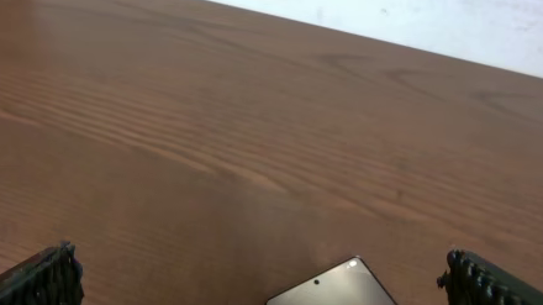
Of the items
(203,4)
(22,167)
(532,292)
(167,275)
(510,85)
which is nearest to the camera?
(532,292)

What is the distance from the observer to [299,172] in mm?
354

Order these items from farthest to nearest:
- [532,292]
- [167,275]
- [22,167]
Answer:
[22,167] > [167,275] > [532,292]

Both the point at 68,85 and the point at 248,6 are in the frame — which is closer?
the point at 68,85

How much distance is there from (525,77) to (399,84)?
22.0 cm

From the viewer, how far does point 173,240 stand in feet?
0.934

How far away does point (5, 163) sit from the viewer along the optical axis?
0.313m

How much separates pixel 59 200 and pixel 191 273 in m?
0.116

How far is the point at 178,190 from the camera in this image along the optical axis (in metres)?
0.318

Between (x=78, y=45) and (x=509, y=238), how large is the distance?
0.484m

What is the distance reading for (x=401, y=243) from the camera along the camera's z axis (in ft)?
1.020

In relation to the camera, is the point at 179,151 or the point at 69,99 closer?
the point at 179,151

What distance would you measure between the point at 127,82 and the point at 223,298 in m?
0.262

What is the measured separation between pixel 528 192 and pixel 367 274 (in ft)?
0.702

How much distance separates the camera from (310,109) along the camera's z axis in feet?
1.411

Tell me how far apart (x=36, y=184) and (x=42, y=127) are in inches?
2.74

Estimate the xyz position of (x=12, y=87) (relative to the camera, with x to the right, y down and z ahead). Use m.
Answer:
(-0.254, -0.064, 0.386)

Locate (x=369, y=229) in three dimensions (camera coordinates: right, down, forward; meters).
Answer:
(0.077, 0.059, 0.317)

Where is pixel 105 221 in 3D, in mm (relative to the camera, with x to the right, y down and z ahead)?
(-118, 49, 287)

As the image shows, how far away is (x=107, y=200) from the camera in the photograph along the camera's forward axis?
0.988 feet

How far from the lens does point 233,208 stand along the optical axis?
31.3 cm

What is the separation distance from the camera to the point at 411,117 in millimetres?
446

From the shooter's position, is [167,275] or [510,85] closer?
[167,275]
